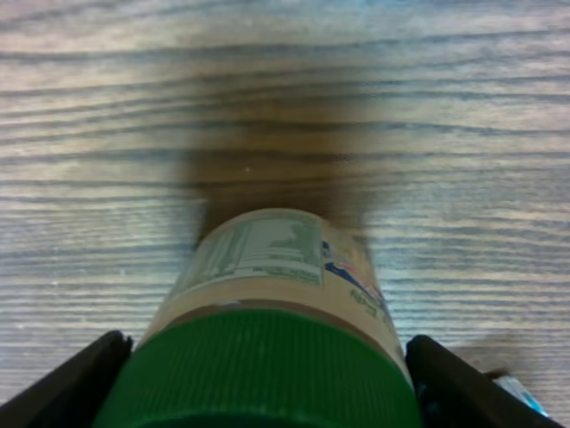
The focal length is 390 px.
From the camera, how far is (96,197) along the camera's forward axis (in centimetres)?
13.2

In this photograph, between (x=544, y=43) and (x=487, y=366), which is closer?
(x=544, y=43)

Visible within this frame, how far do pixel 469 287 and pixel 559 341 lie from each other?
42mm

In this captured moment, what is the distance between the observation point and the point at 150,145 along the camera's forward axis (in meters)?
0.125

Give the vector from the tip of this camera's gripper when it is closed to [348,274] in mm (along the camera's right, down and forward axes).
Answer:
(18, -20, 0)

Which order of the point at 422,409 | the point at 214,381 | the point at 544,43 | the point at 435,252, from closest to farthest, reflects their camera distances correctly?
the point at 214,381 → the point at 422,409 → the point at 544,43 → the point at 435,252

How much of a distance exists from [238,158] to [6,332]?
12.2cm

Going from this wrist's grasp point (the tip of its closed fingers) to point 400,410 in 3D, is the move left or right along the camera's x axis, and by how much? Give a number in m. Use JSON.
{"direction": "right", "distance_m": 0.021}

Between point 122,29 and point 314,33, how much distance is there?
57mm

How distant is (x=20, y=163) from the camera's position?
0.129m

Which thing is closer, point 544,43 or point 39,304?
point 544,43

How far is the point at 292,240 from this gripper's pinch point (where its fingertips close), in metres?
0.029

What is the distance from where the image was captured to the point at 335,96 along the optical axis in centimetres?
11.7

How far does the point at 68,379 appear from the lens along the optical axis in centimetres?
6.8

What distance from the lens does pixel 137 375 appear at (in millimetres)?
66

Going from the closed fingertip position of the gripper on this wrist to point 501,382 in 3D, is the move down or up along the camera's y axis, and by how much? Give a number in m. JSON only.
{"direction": "down", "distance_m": 0.029}

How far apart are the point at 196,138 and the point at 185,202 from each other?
0.022 meters

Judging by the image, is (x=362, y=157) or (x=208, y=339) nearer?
(x=208, y=339)

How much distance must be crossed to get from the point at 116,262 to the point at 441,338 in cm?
12.4

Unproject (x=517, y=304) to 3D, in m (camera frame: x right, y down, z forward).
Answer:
(0.083, 0.033, 0.139)

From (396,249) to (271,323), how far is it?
0.253 feet

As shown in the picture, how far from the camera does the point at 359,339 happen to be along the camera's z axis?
72 mm

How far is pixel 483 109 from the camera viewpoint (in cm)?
11.7

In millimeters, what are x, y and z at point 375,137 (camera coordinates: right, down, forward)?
(28, -24, 121)

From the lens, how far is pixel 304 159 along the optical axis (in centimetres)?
12.5

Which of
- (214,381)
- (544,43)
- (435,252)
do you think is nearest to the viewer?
(214,381)

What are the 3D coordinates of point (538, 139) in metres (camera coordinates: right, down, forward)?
(0.078, -0.023, 0.119)
